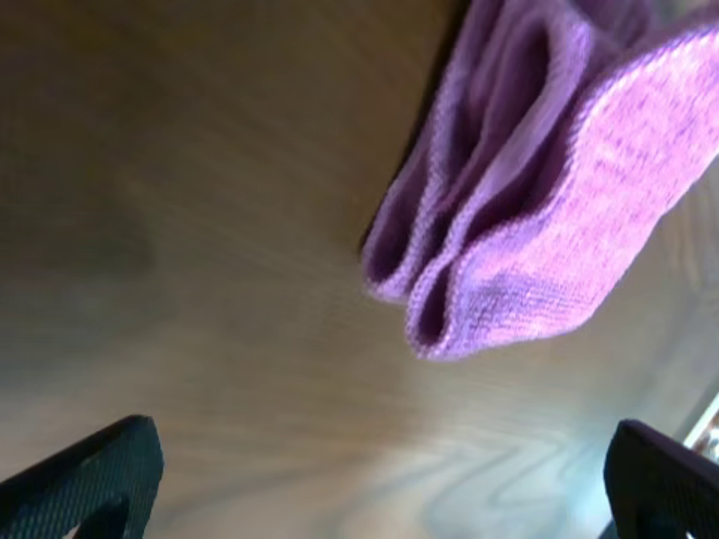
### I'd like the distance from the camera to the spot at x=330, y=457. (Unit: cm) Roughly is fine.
20 cm

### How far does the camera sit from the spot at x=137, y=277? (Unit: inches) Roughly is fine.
5 in

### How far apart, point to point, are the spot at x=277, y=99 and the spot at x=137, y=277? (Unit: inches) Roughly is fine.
2 in

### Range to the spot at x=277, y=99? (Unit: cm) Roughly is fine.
12 cm

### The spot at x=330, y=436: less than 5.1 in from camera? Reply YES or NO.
NO

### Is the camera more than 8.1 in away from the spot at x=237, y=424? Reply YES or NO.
NO

